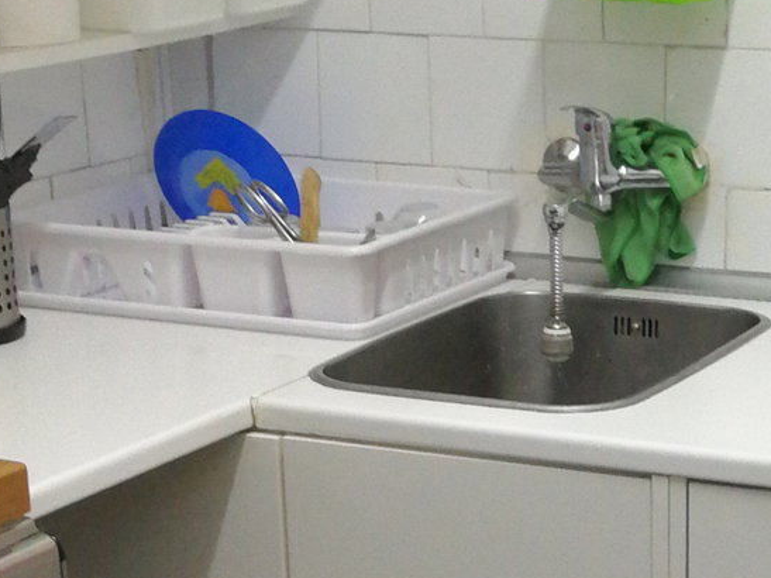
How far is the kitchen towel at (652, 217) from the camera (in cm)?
262.0
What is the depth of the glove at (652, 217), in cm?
262.0
